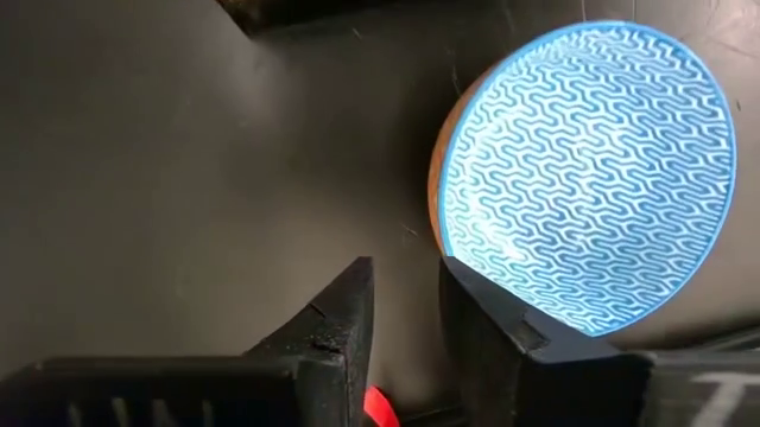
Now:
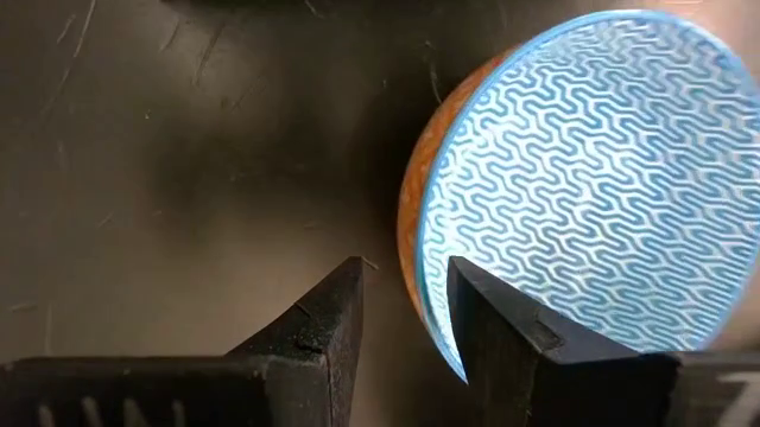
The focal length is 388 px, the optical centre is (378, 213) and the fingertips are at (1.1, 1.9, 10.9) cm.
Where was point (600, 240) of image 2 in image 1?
[604, 206]
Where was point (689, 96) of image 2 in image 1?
[662, 82]
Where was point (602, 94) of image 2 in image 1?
[595, 84]
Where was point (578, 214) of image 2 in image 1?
[584, 185]
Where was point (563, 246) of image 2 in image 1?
[572, 213]
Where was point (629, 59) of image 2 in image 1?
[609, 56]
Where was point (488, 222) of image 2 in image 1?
[505, 194]
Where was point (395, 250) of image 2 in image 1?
[427, 216]
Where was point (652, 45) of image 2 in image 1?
[622, 45]
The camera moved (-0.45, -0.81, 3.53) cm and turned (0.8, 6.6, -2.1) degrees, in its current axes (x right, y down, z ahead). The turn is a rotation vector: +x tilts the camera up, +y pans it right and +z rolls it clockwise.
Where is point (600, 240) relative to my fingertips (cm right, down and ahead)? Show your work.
In image 1: (604, 206)
Lens distortion: small
Corrected for the turn = (604, 206) rotated by (-0.8, -6.6, 2.1) degrees = (548, 219)
Disparity in x = 548 - 600 = -52 px
Pixels from centre = 548 - 378 = 170 px
Depth = (focal length * move right - pixels from centre * move ahead) / disparity = (388 * (-0.45) - 170 * 3.53) / (-52) = (-174.6 - 600.1) / (-52) = -774.7 / (-52) = 14.9 cm
Right of the camera = (x - centre x) * depth / focal length = (600 - 378) * 14.9 / 388 = 8.5 cm
Down from the camera = (y - centre y) * depth / focal length = (240 - 213) * 14.9 / 388 = 1.0 cm
From the fingertips = (right, down, depth) - fingertips = (8.5, 1.0, 14.9) - (1.1, 1.9, 10.9) = (7.4, -0.9, 4.0) cm
Between the fingers? no
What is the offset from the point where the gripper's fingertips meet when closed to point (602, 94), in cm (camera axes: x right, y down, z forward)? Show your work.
In image 1: (595, 84)
Lens distortion: small
Corrected for the turn = (595, 84) rotated by (-0.8, -6.6, 2.1) degrees = (543, 104)
Disparity in x = 543 - 602 = -59 px
Pixels from centre = 543 - 378 = 165 px
Depth = (focal length * move right - pixels from centre * move ahead) / disparity = (388 * (-0.45) - 165 * 3.53) / (-59) = (-174.6 - 582.45) / (-59) = -757.05 / (-59) = 12.8 cm
Right of the camera = (x - centre x) * depth / focal length = (602 - 378) * 12.8 / 388 = 7.4 cm
Down from the camera = (y - centre y) * depth / focal length = (94 - 213) * 12.8 / 388 = -3.9 cm
From the fingertips = (right, down, depth) - fingertips = (7.4, -3.9, 12.8) - (1.1, 1.9, 10.9) = (6.3, -5.8, 1.9) cm
Between the fingers? no
